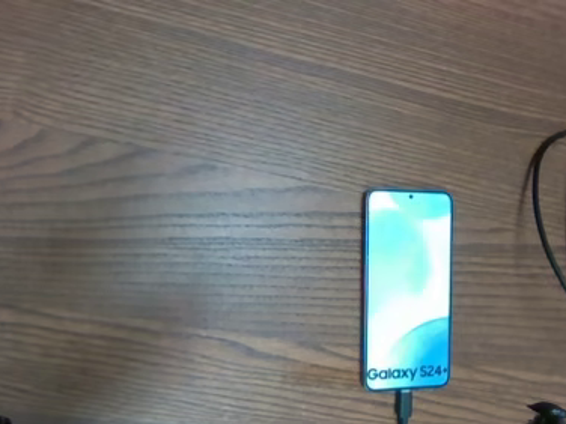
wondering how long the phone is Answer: About 15.6 centimeters
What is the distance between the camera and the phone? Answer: About 38.6 centimeters
